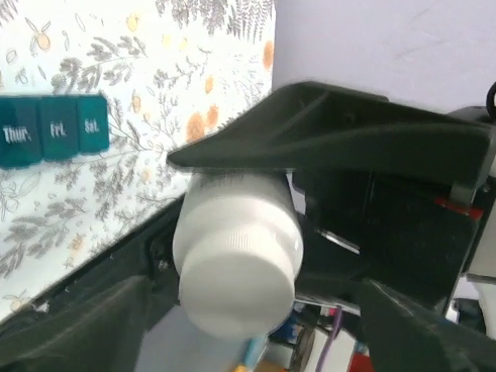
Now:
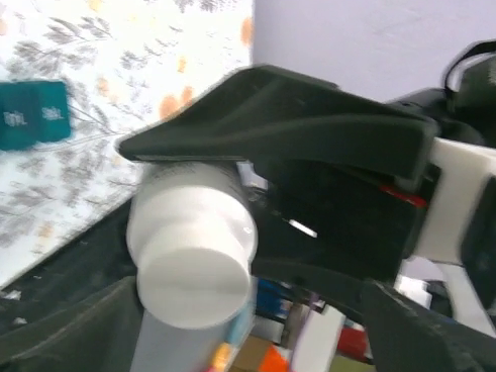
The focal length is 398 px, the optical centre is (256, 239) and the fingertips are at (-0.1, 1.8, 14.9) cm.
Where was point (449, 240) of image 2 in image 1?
out of view
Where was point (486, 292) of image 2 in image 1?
out of view
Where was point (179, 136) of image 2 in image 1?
[230, 147]
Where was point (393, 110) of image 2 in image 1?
[453, 119]
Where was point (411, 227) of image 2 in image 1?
[470, 241]
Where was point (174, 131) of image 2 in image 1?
[224, 143]
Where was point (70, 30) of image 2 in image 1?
[109, 49]
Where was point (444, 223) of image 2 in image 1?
out of view
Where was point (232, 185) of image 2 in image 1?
[280, 196]
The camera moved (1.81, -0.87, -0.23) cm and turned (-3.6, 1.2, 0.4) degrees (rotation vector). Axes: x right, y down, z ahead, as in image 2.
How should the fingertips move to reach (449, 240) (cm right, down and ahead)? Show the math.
In image 1: out of view, so can't triangulate
Depth by eye ≈ 17.5 cm
Right of the camera = (x - centre x) * depth / focal length = (449 - 256) * 17.5 / 398 = 8.5 cm
Down from the camera = (y - centre y) * depth / focal length = (240 - 239) * 17.5 / 398 = 0.0 cm
From the fingertips = (right, down, depth) - fingertips = (8.5, 0.0, 17.5) - (-0.1, 1.8, 14.9) = (8.6, -1.8, 2.6) cm
Between the fingers? no
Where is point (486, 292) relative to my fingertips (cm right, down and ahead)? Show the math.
In image 1: out of view, so can't triangulate
Depth by eye ≈ 14.9 cm
Right of the camera = (x - centre x) * depth / focal length = (486 - 256) * 14.9 / 398 = 8.6 cm
Down from the camera = (y - centre y) * depth / focal length = (292 - 239) * 14.9 / 398 = 2.0 cm
From the fingertips = (right, down, depth) - fingertips = (8.6, 2.0, 14.9) - (-0.1, 1.8, 14.9) = (8.7, 0.2, 0.0) cm
Between the fingers? no
